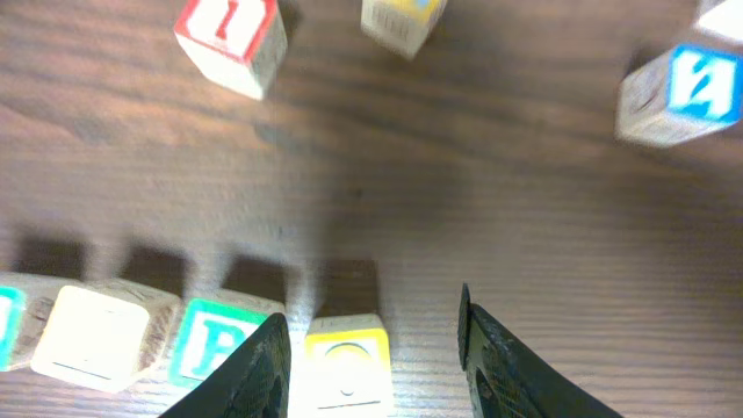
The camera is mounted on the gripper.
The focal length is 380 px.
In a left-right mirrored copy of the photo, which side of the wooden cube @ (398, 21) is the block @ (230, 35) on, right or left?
right
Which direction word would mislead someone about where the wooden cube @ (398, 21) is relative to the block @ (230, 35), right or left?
left
